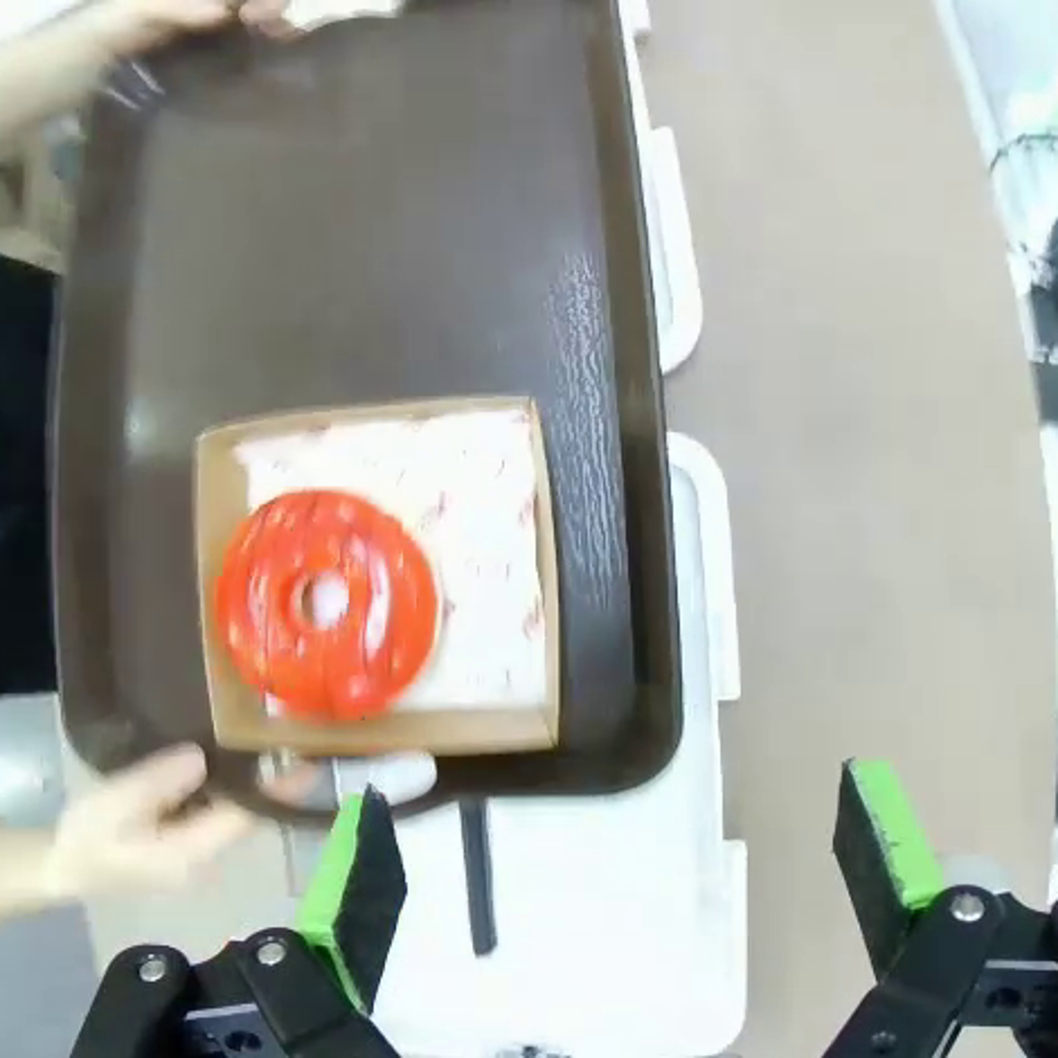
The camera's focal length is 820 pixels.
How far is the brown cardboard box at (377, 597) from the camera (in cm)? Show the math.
Real size ≈ 13.2 cm
Edge pixels: (368, 407), (386, 751)
Size in pixels = sqrt((386 - 368)^2 + (751 - 407)^2) = 344 px
Depth = focal length * real size / size in pixels = 820 * 13.2 / 344 = 31.5 cm
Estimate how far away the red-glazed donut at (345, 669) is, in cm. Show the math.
Real size ≈ 8.1 cm
Edge pixels: (267, 692), (386, 514)
Size in pixels = sqrt((386 - 267)^2 + (692 - 514)^2) = 214 px
Depth = focal length * real size / size in pixels = 820 * 8.1 / 214 = 31.0 cm
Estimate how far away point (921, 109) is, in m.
0.522
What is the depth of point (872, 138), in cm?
52.9
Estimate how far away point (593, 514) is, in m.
0.313
